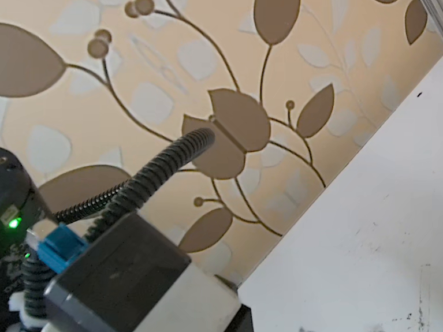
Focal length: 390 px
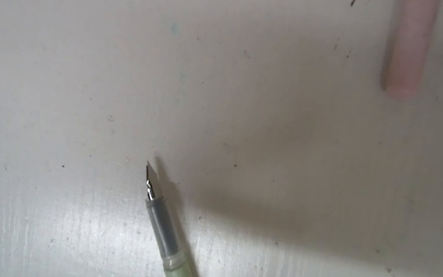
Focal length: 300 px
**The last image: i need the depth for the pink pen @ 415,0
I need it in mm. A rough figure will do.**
It's roughly 124 mm from the lens.

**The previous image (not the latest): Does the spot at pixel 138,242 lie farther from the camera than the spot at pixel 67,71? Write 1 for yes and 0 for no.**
0

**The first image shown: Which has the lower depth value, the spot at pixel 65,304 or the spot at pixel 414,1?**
The spot at pixel 65,304 is nearer.

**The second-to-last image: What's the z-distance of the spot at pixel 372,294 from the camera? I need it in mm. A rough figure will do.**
Depth: 464 mm.

